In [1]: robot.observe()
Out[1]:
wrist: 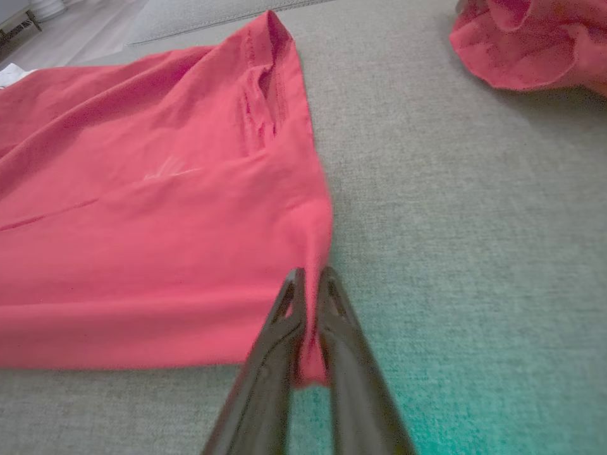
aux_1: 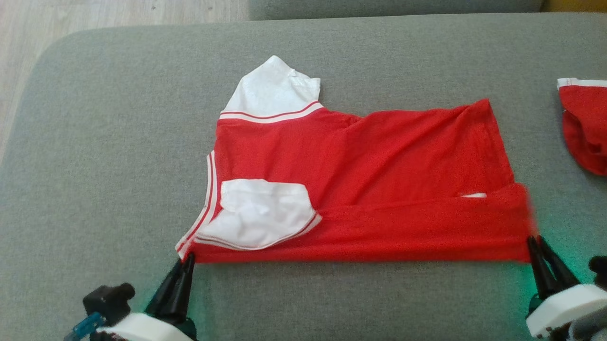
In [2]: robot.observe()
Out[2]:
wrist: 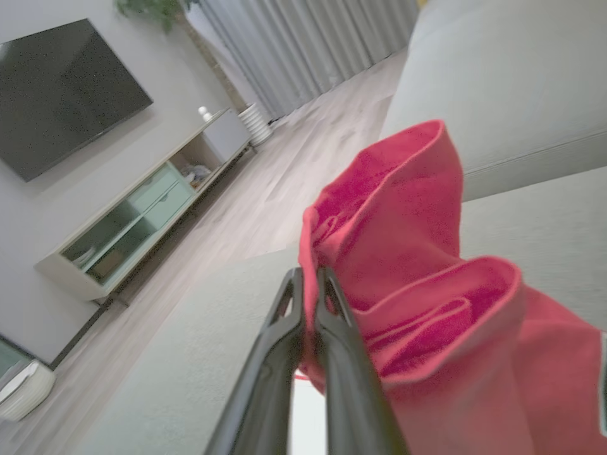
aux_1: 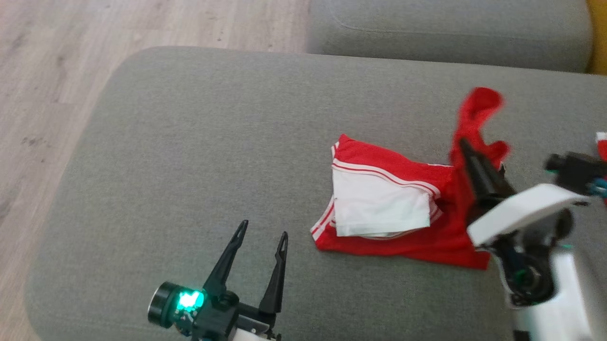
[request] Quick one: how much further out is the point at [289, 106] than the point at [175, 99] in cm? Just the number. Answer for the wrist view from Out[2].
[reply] 101.5
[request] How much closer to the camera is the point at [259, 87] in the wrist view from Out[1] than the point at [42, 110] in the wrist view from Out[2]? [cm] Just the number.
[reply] 174.7
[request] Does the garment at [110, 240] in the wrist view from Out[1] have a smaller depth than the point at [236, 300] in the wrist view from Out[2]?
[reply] Yes.
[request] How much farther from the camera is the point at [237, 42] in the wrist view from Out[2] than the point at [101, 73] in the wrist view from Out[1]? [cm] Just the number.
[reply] 344.2
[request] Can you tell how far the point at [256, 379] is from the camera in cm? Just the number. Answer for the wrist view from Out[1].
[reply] 6.2
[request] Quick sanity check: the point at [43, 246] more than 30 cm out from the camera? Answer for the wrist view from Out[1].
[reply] No.
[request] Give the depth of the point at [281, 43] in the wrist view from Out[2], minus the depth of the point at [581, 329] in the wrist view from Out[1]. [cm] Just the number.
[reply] 343.1
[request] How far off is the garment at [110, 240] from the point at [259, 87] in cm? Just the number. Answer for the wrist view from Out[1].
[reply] 12.1
